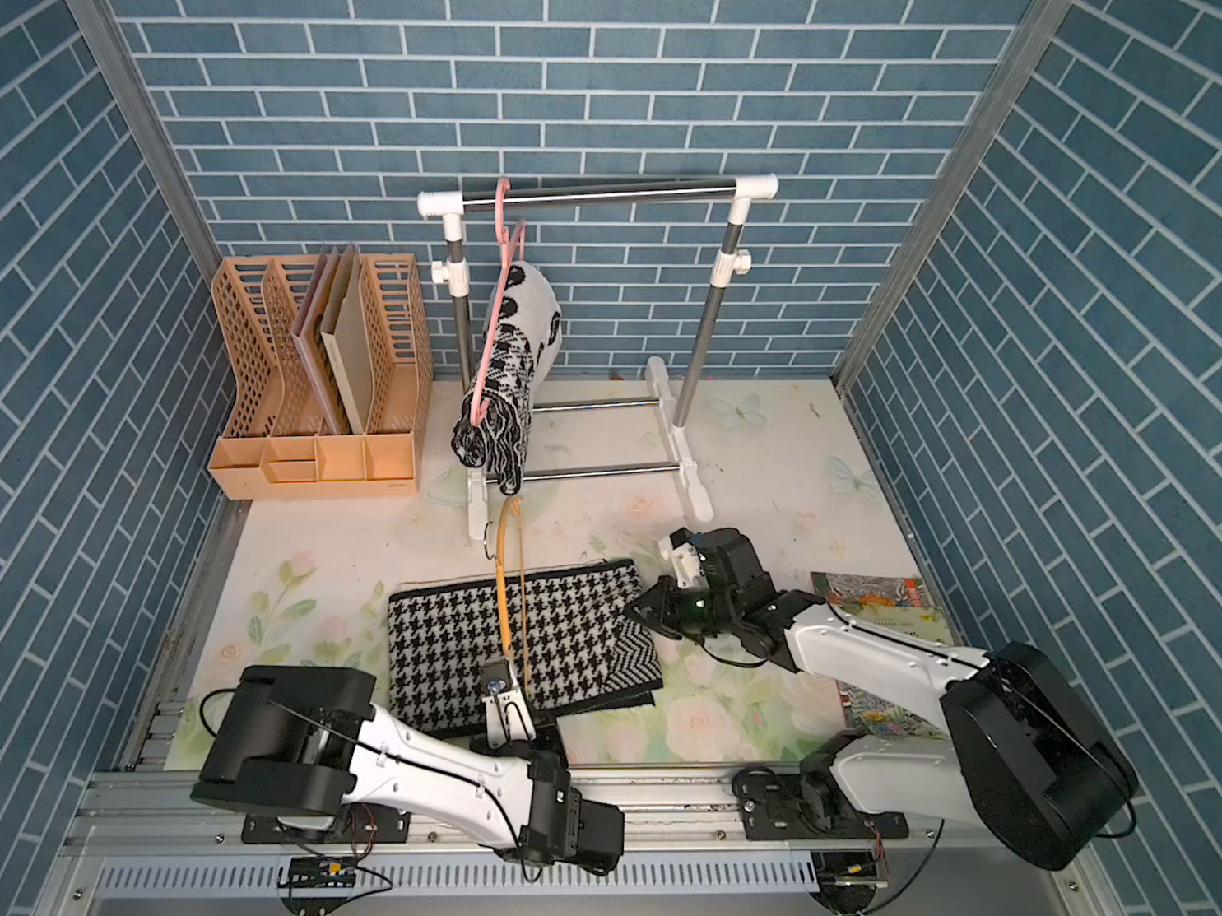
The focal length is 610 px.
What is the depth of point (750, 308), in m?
1.143
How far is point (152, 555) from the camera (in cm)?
89.6
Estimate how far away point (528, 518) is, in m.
1.021
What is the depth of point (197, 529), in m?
1.026
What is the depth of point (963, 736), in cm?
44.5
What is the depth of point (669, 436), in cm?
110.1
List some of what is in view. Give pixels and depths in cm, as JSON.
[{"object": "white and steel clothes rack", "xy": [453, 278], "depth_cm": 79.8}, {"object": "purple folder", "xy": [321, 271], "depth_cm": 95.9}, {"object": "beige folder", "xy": [348, 349], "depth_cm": 89.2}]
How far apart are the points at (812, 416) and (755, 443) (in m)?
0.137
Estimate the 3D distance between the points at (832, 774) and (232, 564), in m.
0.875
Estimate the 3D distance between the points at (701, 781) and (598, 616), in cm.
24.1
